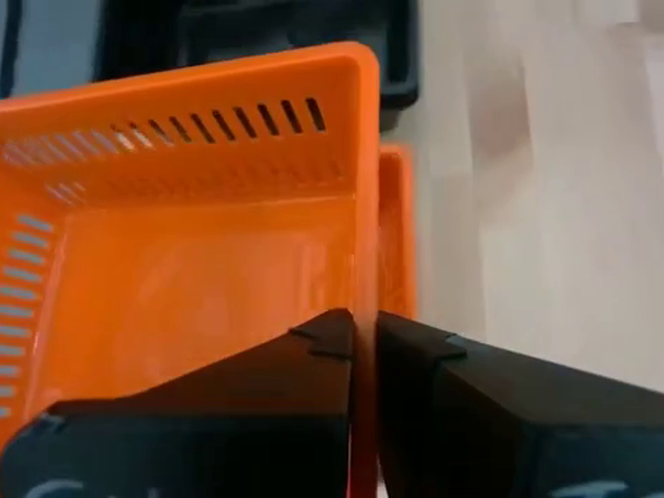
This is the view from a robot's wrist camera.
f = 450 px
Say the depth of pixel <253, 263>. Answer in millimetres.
192 millimetres
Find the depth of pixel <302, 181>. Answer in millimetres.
189 millimetres
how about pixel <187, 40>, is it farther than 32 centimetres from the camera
Yes
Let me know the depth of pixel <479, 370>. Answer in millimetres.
62 millimetres
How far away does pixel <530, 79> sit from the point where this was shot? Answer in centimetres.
37.9 centimetres
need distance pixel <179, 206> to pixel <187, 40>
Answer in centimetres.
31.0 centimetres
